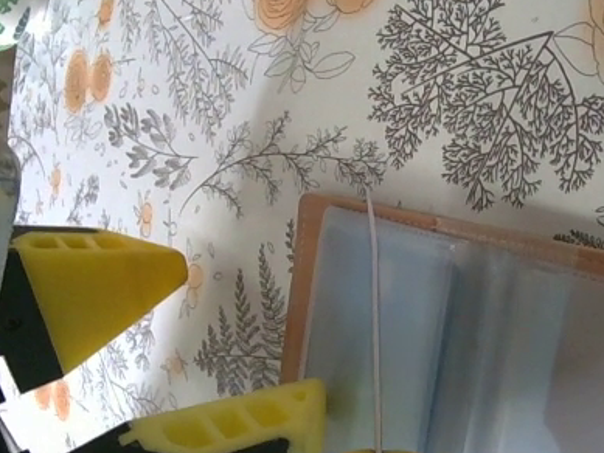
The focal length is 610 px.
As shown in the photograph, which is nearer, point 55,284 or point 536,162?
point 536,162

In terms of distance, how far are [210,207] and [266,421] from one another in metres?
0.127

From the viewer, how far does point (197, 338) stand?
272 millimetres

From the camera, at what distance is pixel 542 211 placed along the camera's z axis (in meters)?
0.145

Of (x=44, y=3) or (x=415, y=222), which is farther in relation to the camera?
(x=44, y=3)

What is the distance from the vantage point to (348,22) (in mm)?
204

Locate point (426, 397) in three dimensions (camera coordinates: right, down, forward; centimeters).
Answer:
(3.5, 4.9, 16.8)

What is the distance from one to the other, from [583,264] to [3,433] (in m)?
0.159

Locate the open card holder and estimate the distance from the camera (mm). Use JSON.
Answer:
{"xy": [603, 346], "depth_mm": 130}

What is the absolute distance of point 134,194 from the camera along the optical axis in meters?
0.328

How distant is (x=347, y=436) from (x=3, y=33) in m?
0.380

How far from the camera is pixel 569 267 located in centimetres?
13.8

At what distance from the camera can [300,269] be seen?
8.49 inches

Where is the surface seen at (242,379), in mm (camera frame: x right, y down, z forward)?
(-23, 61, 243)

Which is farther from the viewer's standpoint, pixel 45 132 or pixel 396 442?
pixel 45 132

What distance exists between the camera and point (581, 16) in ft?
0.456

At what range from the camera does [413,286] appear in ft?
0.570

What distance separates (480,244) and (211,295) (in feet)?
0.454
